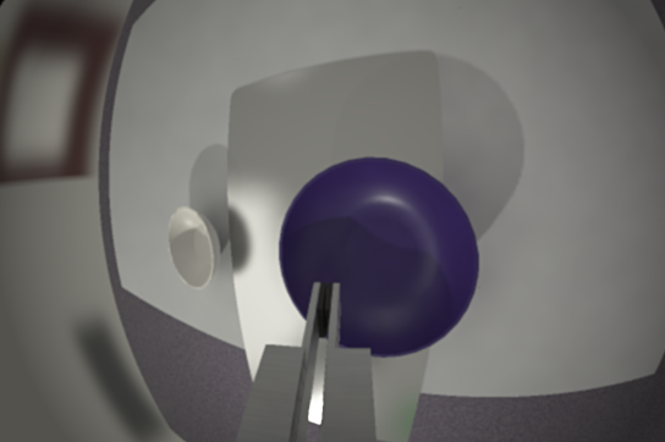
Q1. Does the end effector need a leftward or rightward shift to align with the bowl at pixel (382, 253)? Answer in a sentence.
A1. From the hand's current position, the bowl at pixel (382, 253) is to the right.

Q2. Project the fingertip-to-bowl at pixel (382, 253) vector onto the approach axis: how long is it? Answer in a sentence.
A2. The approach-axis offset between the TCP and the bowl at pixel (382, 253) is 10.1 centimetres.

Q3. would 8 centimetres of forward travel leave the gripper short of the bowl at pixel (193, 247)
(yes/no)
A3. yes

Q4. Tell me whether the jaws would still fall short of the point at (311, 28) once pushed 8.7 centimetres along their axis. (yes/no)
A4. yes

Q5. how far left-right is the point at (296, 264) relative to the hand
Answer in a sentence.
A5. Relative to the jaws, the side-to-side position of the point at (296, 264) is 3.7 centimetres to the left.

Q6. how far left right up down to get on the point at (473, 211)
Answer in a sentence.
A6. Lining up the fingers on the point at (473, 211) means moving them 11.3 centimetres to the right and 1.3 centimetres up.

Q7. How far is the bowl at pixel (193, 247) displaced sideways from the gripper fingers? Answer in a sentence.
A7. The lateral move that lines the hand up with the bowl at pixel (193, 247) is 21.2 centimetres to the left.

